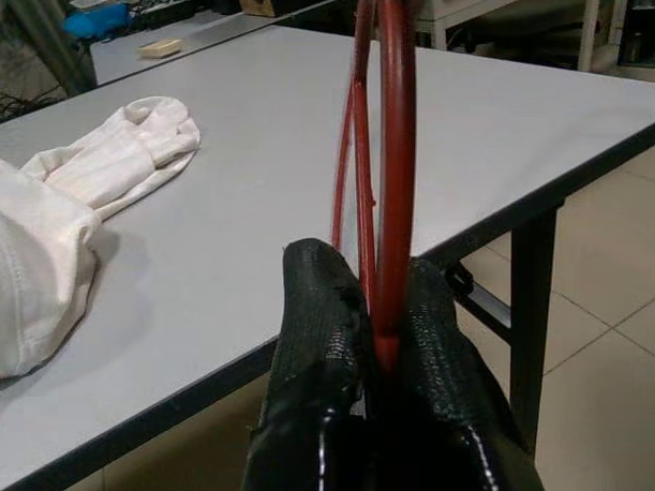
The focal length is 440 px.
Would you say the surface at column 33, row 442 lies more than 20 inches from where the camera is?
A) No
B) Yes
A) No

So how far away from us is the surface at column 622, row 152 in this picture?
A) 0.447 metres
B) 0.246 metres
B) 0.246 metres

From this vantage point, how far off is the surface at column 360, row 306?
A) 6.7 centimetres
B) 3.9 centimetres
A) 6.7 centimetres

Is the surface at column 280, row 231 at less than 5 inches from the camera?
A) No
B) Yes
A) No

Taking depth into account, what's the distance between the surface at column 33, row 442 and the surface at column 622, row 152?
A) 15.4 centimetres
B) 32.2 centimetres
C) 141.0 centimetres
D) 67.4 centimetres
B) 32.2 centimetres

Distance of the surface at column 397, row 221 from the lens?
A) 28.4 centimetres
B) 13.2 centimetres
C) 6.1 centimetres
C) 6.1 centimetres

